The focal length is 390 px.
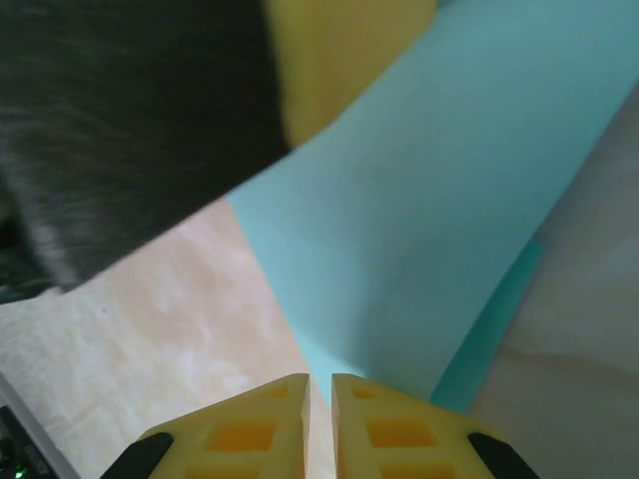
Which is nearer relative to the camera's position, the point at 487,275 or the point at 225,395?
the point at 487,275

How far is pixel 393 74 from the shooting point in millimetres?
79

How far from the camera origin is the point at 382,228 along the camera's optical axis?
89mm

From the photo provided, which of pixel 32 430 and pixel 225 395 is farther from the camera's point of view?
pixel 32 430

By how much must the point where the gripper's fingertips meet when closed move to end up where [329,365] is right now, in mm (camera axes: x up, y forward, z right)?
(2, 15, 2)

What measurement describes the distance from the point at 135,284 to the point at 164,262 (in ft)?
0.097

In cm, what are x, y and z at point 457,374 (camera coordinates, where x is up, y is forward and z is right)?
(-2.9, 8.5, 3.0)

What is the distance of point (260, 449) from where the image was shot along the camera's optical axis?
71 millimetres

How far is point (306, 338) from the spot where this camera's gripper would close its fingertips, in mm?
21

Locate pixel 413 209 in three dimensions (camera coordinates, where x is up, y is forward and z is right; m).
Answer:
(0.007, 0.083, 0.020)

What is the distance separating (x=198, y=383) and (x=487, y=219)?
12.8cm

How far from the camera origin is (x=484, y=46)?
0.068 meters

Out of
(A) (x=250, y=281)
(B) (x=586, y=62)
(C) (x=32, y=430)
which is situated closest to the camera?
(B) (x=586, y=62)

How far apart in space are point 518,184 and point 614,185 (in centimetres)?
1.4

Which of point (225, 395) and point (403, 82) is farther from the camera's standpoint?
point (225, 395)

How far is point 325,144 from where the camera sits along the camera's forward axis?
93mm

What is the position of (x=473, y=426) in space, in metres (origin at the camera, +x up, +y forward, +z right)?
(-0.031, 0.065, 0.026)

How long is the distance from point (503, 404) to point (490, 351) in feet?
0.039

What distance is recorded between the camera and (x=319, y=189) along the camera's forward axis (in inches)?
3.82

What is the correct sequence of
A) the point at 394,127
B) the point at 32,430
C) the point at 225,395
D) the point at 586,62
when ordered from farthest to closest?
the point at 32,430
the point at 225,395
the point at 394,127
the point at 586,62

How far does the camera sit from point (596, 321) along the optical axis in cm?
6.7

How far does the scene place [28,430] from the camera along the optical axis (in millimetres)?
346

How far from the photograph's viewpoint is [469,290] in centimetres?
8.0

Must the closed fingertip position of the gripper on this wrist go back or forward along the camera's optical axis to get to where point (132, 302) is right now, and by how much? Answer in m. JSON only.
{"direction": "forward", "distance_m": 0.080}

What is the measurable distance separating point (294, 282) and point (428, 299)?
39 millimetres

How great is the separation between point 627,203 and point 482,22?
0.038m

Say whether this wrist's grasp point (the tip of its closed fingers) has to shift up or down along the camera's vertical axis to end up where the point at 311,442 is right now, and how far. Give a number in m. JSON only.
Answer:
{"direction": "down", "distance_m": 0.026}
